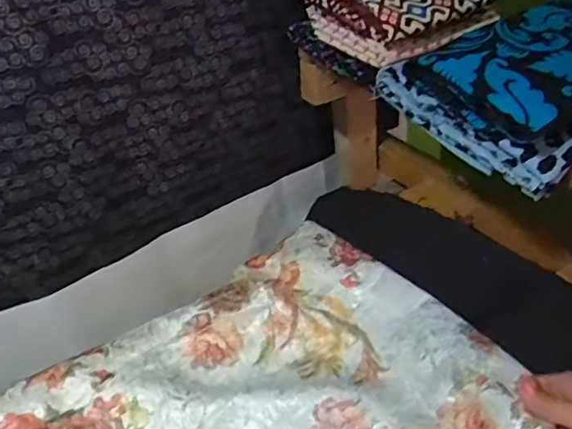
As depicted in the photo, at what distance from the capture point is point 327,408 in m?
0.544

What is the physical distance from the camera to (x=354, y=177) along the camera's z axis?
88.4 centimetres

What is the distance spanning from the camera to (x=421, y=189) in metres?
0.805

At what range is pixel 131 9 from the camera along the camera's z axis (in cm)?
64.7

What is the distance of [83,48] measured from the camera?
639 mm

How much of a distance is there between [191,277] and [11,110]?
0.393 meters

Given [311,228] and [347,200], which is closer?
[311,228]

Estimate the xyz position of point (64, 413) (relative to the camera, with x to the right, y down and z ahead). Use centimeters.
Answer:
(-21.5, 19.3, 57.3)

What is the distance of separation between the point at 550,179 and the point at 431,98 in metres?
0.130

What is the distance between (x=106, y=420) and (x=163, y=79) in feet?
1.304

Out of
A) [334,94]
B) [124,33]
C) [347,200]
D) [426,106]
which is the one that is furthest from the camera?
[347,200]

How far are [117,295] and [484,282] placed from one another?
53.8 cm

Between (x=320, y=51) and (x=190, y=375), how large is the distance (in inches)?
15.37

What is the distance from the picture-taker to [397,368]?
1.862 ft

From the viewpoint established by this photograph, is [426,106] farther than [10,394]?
No

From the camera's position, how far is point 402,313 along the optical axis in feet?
1.969

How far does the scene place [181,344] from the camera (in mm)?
625

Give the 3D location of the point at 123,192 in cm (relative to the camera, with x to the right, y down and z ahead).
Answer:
(-21.3, -3.0, 75.3)

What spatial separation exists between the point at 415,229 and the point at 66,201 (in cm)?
45.2

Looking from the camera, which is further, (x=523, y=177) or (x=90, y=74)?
(x=90, y=74)

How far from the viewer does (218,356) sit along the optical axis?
61.3 centimetres

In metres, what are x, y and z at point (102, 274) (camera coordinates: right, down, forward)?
(-0.275, 0.088, 0.869)

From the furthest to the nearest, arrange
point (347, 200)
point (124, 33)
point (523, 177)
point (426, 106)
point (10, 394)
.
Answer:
point (347, 200) > point (124, 33) > point (10, 394) > point (426, 106) > point (523, 177)
